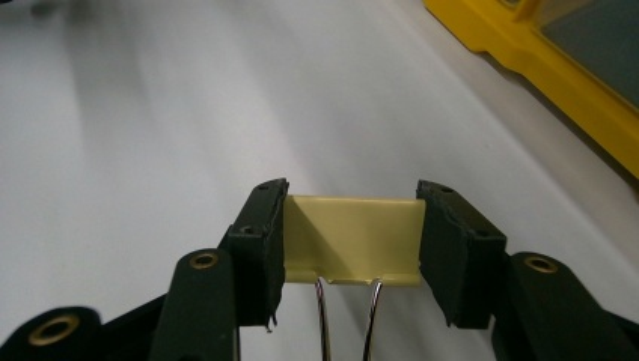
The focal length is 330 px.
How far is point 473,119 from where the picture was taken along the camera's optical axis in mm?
175

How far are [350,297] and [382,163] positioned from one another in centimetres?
6.8

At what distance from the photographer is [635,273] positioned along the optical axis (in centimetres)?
13.6

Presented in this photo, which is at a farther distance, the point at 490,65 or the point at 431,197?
the point at 490,65

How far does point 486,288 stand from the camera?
69 millimetres

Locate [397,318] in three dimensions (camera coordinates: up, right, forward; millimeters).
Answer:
(-58, 33, 137)

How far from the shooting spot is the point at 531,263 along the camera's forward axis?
0.215 ft

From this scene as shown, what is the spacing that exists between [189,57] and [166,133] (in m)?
0.06

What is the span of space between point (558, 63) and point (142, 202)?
21.9 centimetres

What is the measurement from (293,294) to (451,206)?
0.09m

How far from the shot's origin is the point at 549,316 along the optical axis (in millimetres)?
52

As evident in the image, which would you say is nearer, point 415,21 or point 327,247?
point 327,247

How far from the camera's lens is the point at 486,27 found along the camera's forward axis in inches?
6.93

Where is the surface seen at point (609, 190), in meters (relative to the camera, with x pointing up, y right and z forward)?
(-0.005, 0.136, 0.152)

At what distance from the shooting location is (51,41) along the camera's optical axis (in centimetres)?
23.6

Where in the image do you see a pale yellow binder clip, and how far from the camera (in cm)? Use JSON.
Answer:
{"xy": [351, 239], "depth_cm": 8.7}

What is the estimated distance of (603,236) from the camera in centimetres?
14.3

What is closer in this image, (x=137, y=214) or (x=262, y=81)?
(x=137, y=214)
